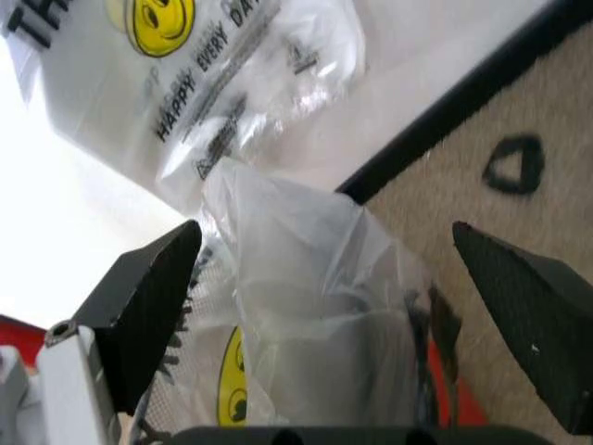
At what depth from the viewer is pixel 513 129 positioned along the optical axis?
0.372 m

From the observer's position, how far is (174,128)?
1.251 feet

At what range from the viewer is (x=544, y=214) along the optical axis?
12.61 inches

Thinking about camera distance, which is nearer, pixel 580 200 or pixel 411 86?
pixel 580 200

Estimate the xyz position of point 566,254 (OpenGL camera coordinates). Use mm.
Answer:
(270, -21, -297)

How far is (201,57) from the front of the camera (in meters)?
0.344

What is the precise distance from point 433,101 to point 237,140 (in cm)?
26.9

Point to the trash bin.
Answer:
(457, 394)

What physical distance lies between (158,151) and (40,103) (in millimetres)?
120

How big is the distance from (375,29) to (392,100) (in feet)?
0.271

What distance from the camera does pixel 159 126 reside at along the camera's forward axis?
14.73 inches

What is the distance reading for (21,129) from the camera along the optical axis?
42.0 cm

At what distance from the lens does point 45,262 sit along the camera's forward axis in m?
0.599

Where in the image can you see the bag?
(307, 279)

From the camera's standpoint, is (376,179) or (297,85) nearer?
(297,85)

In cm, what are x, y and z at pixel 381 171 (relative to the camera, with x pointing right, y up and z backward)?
(13.8, 6.4, -47.7)

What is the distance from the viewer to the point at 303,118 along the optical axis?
1.328 feet

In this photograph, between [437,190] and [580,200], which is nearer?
[580,200]

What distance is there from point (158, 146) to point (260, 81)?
145 millimetres
